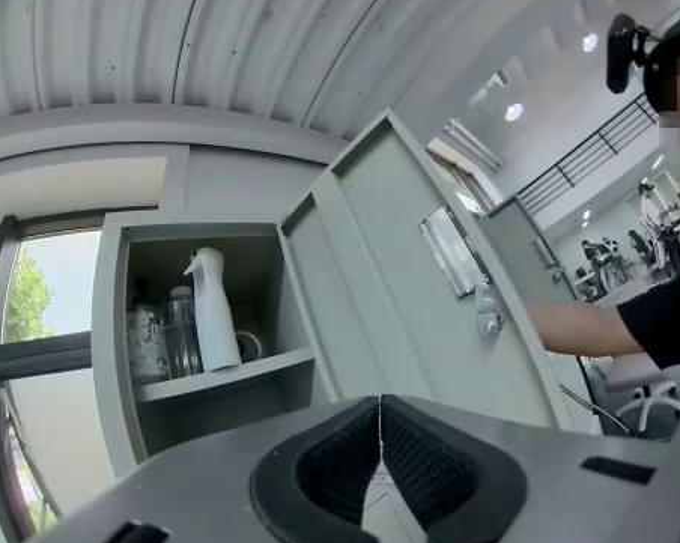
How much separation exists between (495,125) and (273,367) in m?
6.448

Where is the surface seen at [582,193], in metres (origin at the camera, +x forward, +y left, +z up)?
(3.495, -5.721, 2.102)

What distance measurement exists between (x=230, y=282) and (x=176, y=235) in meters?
0.187

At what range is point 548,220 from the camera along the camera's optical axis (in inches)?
169.57

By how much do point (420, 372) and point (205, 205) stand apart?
3.239ft

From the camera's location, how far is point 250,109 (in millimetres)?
1100

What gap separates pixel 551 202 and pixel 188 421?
23.327 feet

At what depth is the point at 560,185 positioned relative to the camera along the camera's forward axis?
12.753 feet

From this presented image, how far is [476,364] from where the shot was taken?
18.5 centimetres

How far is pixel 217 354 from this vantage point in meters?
0.289

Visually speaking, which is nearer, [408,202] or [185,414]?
[408,202]

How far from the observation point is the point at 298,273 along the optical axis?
0.360 meters

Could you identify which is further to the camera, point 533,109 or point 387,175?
point 533,109

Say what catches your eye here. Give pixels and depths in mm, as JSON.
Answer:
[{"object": "door", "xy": [397, 273], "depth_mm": 255}]

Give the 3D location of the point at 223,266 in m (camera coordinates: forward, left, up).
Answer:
(0.392, 0.206, 0.010)

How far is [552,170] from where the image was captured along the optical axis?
154.78 inches

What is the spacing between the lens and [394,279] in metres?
0.257
